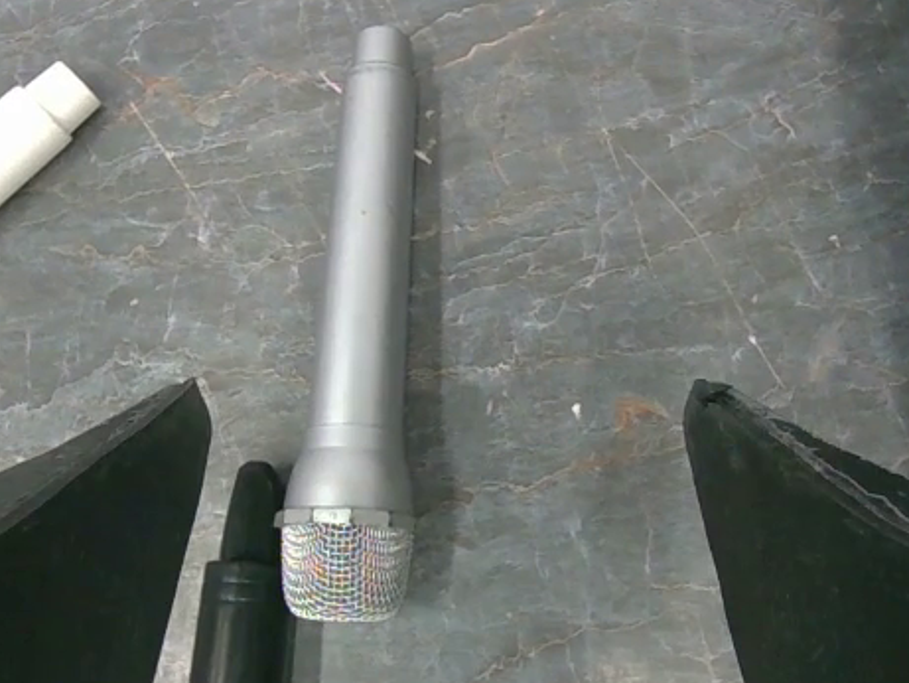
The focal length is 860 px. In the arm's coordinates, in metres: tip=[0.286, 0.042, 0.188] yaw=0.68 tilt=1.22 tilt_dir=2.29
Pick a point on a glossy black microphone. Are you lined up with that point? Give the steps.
Glossy black microphone: pixel (245, 622)
Spot straight below the gripper: (501, 506)
Error right in the image ≈ -0.085 m
Error up in the image ≈ -0.040 m
Image right, in the arm's axes = (cos(yaw), sin(yaw)) = (cos(0.68), sin(0.68)) = (0.778, 0.629)
Image up, in the arm's axes = (-sin(yaw), cos(yaw)) = (-0.629, 0.778)
Move = error right · image right + error up · image up = -0.085 · (0.778, 0.629) + (-0.040) · (-0.629, 0.778) = (-0.041, -0.085) m
New position = tip + move = (0.286, 0.042) + (-0.041, -0.085) = (0.245, -0.043) m
Distance to move = √((-0.041)² + (-0.085)²) = 0.094 m
Lined up (within 0.02 m)? 0.094 ≥ 0.02, so no
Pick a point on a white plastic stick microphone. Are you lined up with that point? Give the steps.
White plastic stick microphone: pixel (344, 518)
Spot straight below the gripper: (501, 506)
Error right in the image ≈ -0.048 m
Error up in the image ≈ -0.008 m
Image right, in the arm's axes = (cos(yaw), sin(yaw)) = (cos(0.68), sin(0.68)) = (0.778, 0.629)
Image up, in the arm's axes = (-sin(yaw), cos(yaw)) = (-0.629, 0.778)
Move = error right · image right + error up · image up = -0.048 · (0.778, 0.629) + (-0.008) · (-0.629, 0.778) = (-0.032, -0.036) m
New position = tip + move = (0.286, 0.042) + (-0.032, -0.036) = (0.254, 0.006) m
Distance to move = √((-0.032)² + (-0.036)²) = 0.048 m
Lined up (within 0.02 m)? 0.048 ≥ 0.02, so no
